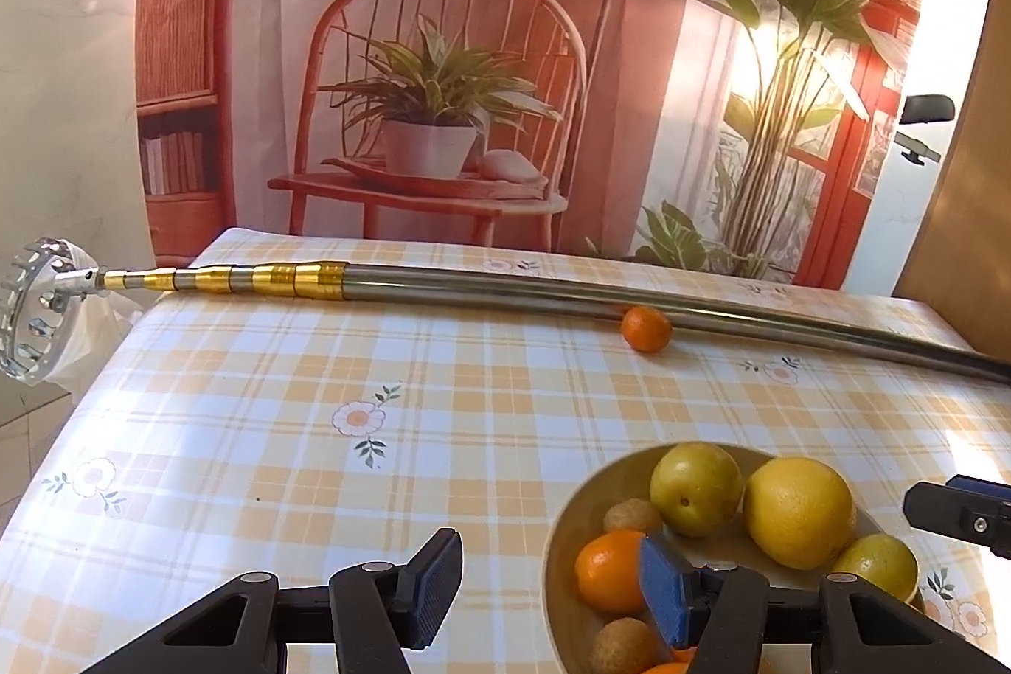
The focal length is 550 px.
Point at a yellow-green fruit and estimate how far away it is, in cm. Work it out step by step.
Pixel: (696, 478)
Edges: (663, 521), (729, 454)
Apparent size = sqrt((729 - 663)**2 + (521 - 454)**2) = 94 px
Physical size ~ 4.5 cm
Depth = focal length * physical size / apparent size = 550 * 4.5 / 94 = 26.3 cm
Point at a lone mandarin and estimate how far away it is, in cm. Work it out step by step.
Pixel: (647, 329)
Edges: (621, 322), (671, 339)
Apparent size = sqrt((671 - 621)**2 + (339 - 322)**2) = 53 px
Physical size ~ 3.9 cm
Depth = focal length * physical size / apparent size = 550 * 3.9 / 53 = 40.5 cm
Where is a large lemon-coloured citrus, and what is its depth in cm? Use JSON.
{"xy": [799, 512], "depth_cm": 23.2}
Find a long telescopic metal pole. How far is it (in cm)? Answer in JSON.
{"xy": [558, 289], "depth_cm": 41.6}
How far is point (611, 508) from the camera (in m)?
0.252
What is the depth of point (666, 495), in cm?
25.2
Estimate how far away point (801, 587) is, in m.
0.245
